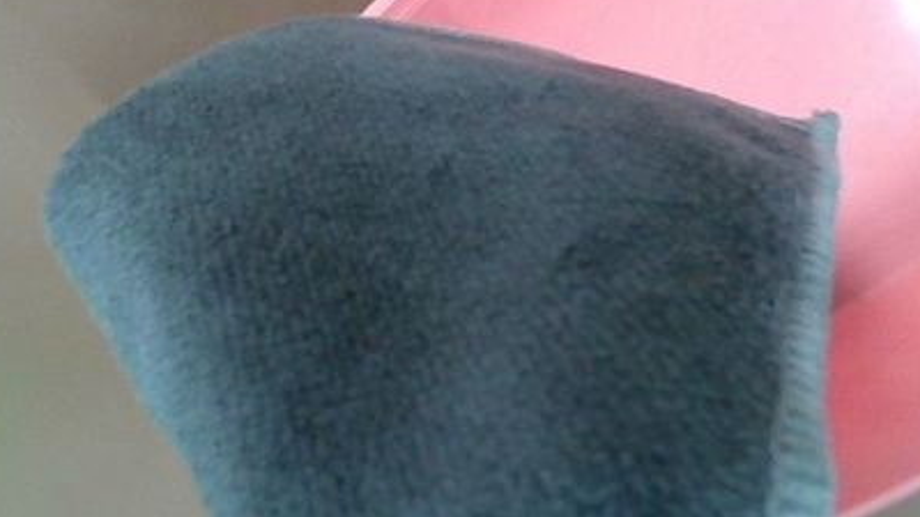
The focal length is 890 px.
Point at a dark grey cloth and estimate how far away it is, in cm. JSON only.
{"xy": [461, 304], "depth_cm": 13.6}
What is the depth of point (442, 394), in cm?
12.6
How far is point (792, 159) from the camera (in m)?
0.158
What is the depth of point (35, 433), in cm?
50.1
